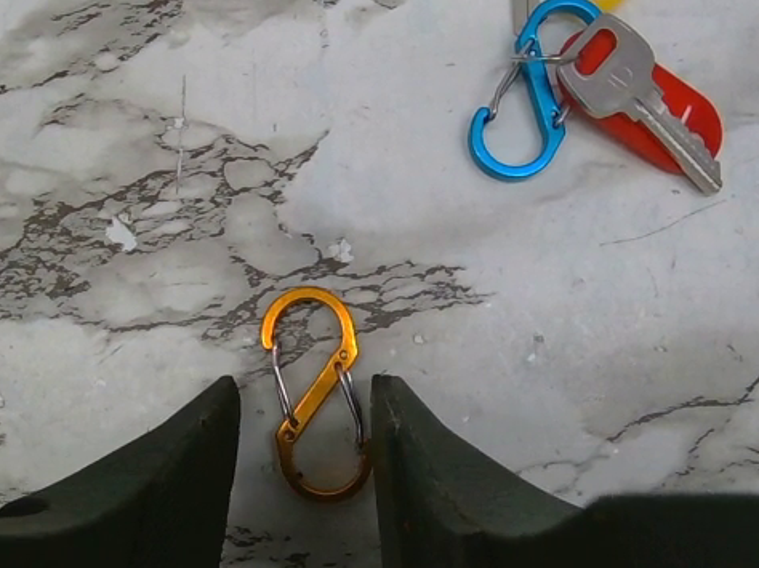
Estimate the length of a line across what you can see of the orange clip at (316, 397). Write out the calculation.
Physical size ≈ 5.1 cm
Opposite edges: (302, 288), (331, 501)
Apparent size = sqrt((331 - 302)^2 + (501 - 288)^2) = 215 px
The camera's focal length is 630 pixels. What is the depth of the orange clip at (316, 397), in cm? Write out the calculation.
Depth = focal length * physical size / apparent size = 630 * 5.1 / 215 = 14.9 cm
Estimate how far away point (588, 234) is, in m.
0.159
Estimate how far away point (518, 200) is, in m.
0.160
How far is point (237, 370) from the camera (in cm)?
15.4
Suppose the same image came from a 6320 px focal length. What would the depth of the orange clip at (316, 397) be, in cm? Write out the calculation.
Depth = focal length * physical size / apparent size = 6320 * 5.1 / 215 = 149.9 cm
